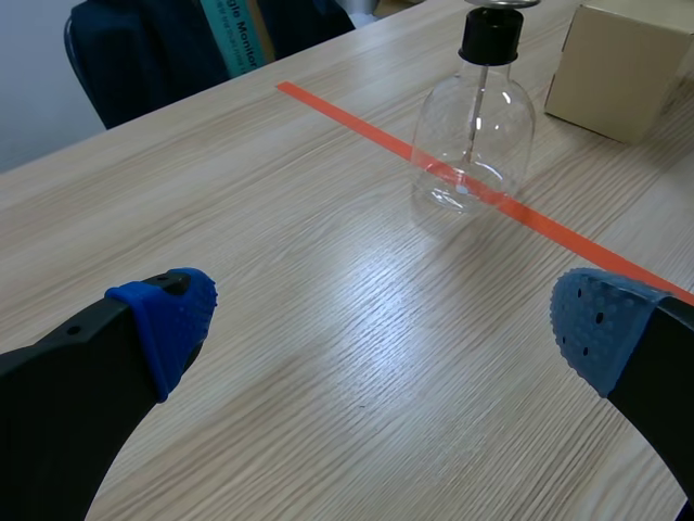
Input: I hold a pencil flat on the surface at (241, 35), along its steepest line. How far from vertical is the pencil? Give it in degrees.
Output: 10°.
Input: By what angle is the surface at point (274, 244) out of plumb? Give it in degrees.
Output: 90°.
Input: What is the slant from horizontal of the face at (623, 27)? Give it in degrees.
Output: 89°.
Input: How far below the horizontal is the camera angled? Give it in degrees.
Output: 47°.
